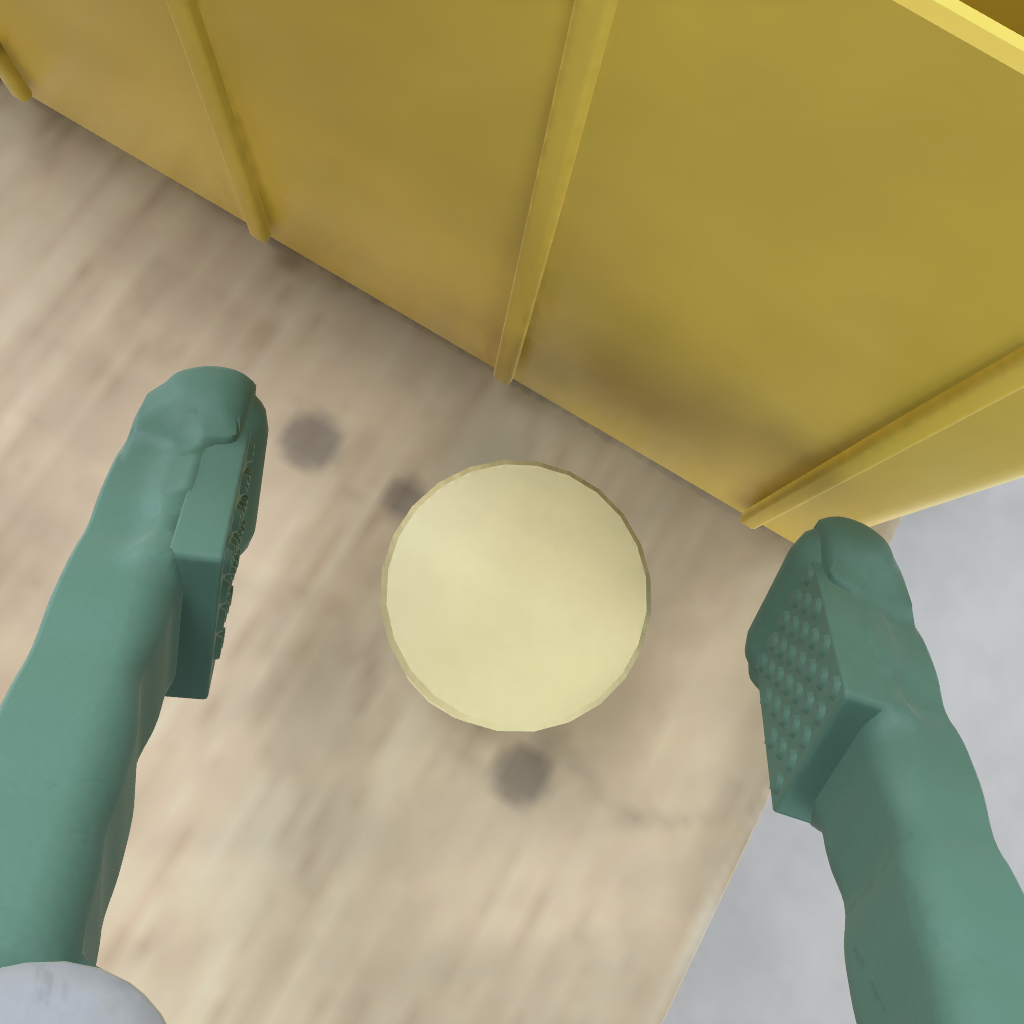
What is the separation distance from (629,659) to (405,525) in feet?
0.134

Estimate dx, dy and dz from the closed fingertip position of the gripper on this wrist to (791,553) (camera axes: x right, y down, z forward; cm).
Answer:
(4.0, 0.3, -0.2)

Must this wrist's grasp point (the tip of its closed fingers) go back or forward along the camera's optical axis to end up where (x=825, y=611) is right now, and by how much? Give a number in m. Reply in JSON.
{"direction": "back", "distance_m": 0.018}

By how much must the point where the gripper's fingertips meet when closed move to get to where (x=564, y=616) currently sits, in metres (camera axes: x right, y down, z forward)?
(0.006, 0.013, 0.003)

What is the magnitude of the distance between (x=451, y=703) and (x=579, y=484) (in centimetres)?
4.0

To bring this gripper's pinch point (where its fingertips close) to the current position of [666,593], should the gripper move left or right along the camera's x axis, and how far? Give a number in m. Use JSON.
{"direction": "right", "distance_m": 0.030}

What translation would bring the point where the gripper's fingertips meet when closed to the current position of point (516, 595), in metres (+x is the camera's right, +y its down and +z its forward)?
(-0.001, 0.010, 0.003)

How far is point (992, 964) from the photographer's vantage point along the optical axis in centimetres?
7.7

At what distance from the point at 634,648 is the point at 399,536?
0.041 m

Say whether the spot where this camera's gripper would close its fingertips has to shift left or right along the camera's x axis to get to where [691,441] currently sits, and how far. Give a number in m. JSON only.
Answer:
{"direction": "right", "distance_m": 0.032}

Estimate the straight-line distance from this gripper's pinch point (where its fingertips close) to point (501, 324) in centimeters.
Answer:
4.8

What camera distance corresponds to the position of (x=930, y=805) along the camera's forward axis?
9.3 centimetres

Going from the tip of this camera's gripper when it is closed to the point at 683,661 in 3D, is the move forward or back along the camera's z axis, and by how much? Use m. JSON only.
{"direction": "forward", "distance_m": 0.046}

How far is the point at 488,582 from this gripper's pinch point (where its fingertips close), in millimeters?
10

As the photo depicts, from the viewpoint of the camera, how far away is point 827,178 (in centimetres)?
9.0

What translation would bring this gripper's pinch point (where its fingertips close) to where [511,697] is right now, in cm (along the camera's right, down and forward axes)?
(-0.2, 2.5, -0.1)

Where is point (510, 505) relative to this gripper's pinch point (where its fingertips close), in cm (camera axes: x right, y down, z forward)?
(-0.2, -0.4, 0.5)

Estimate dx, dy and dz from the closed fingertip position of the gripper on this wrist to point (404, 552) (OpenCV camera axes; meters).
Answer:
(-0.019, 0.003, 0.002)

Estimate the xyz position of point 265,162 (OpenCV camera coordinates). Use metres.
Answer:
(-0.044, -0.062, 0.157)

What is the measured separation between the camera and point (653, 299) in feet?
0.422
